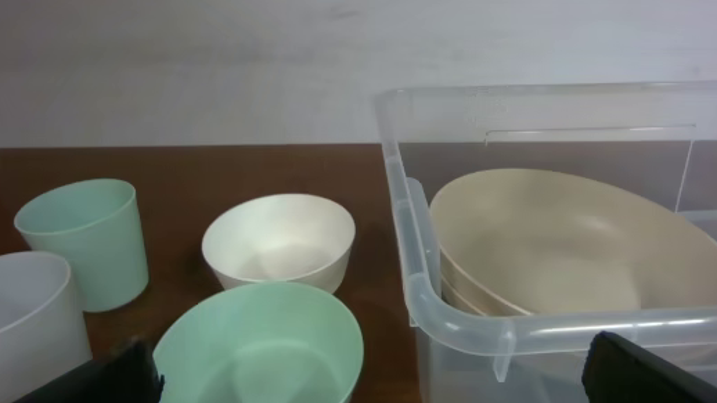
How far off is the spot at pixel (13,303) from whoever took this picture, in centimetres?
28.7 cm
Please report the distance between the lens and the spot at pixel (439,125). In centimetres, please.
38.7 cm
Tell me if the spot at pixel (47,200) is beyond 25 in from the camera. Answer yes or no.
No
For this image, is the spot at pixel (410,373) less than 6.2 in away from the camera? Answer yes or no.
No
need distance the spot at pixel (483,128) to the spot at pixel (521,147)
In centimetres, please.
4.1 cm
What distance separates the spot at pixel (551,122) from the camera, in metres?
0.388 m
